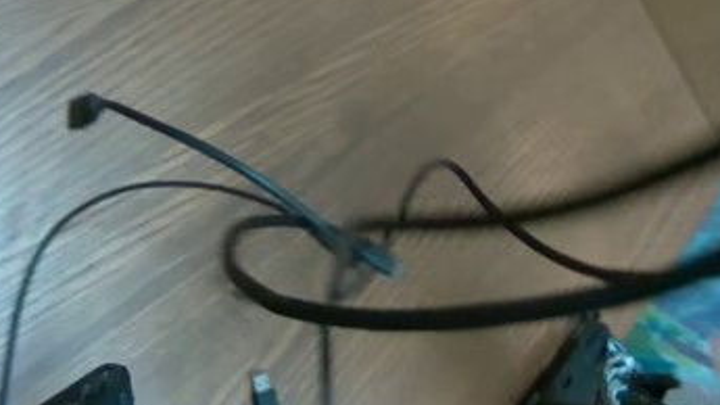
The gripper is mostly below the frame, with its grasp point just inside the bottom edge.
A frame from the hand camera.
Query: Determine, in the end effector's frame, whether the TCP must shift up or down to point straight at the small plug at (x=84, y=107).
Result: down
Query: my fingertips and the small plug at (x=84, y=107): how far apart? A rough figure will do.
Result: roughly 45 centimetres
